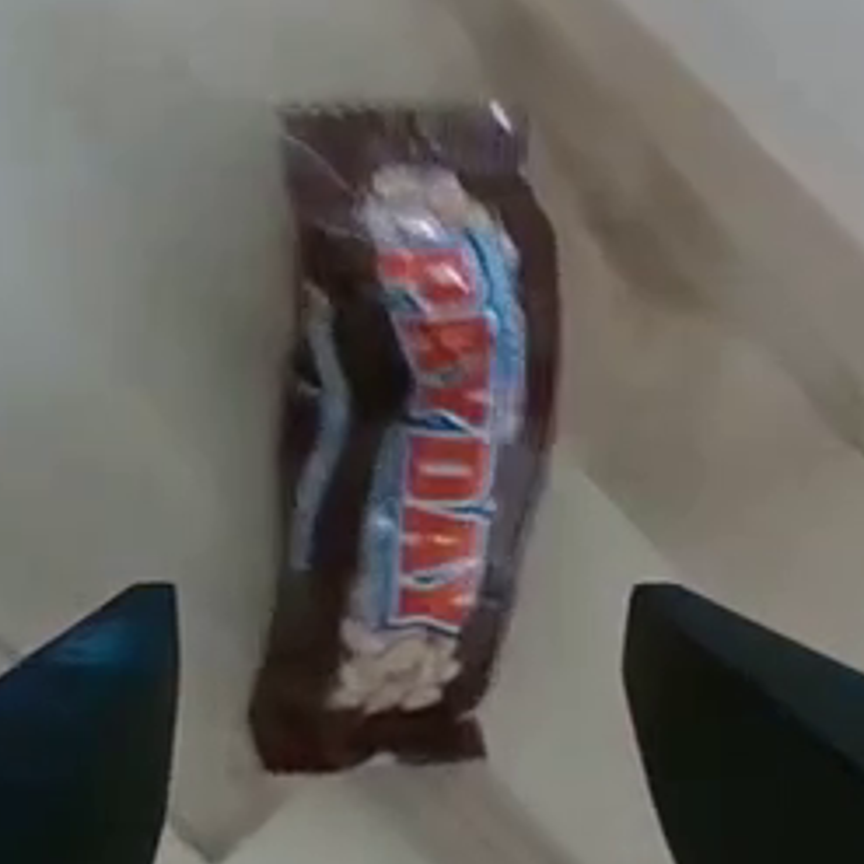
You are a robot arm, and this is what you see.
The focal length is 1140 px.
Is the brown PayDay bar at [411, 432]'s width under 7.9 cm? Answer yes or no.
yes
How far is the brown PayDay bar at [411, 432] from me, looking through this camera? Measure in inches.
roughly 6.0 in
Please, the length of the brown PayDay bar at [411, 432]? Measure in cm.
roughly 9.3 cm
